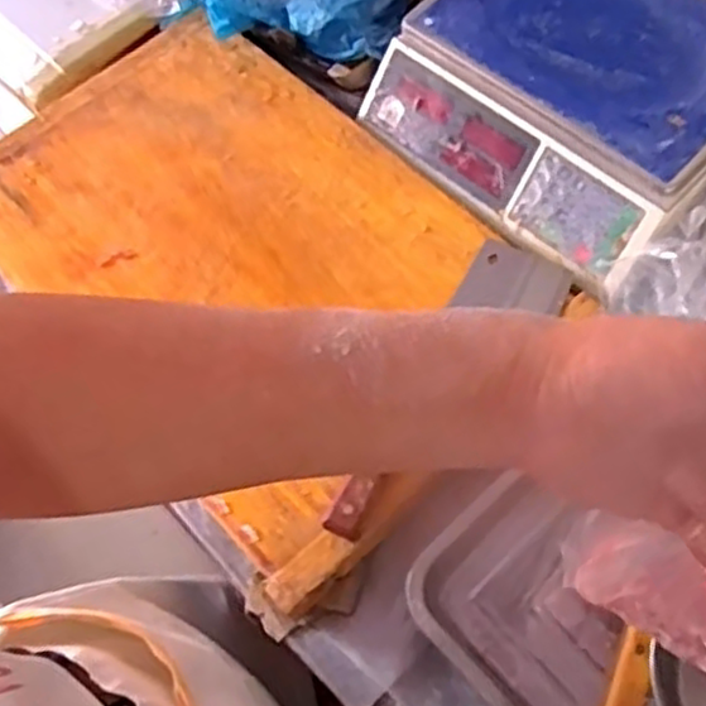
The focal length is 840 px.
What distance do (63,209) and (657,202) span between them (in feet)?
1.882

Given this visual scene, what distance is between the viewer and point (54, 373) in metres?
0.336

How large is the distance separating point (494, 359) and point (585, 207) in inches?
18.38

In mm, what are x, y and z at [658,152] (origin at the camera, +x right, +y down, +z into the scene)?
(270, -177, 716)

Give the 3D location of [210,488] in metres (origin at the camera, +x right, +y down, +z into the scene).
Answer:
(-0.058, 0.056, 0.364)

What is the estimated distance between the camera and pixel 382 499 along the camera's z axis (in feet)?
2.193

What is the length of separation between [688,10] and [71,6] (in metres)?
0.695

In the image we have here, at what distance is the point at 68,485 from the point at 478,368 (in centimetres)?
17.0

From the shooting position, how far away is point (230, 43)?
93.9cm

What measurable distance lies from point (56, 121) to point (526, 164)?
1.646 feet

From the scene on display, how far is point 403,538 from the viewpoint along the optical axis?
69.9 centimetres

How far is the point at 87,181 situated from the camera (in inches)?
34.72

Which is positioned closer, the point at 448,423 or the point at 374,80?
the point at 448,423

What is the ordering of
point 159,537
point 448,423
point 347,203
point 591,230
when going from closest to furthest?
point 448,423, point 591,230, point 347,203, point 159,537

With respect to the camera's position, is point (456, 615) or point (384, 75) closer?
point (456, 615)

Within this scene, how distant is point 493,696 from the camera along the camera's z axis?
63.3 centimetres

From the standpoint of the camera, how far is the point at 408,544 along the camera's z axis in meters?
0.696

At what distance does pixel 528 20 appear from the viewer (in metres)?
0.802

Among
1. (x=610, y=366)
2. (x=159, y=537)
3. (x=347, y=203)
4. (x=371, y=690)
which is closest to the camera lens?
(x=610, y=366)

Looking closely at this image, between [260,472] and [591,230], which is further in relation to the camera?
[591,230]

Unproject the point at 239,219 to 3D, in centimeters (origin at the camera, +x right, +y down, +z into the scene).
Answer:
(-10.9, -13.2, 84.3)

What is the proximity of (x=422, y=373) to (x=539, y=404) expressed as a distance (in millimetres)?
48

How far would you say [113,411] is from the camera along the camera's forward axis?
338 millimetres
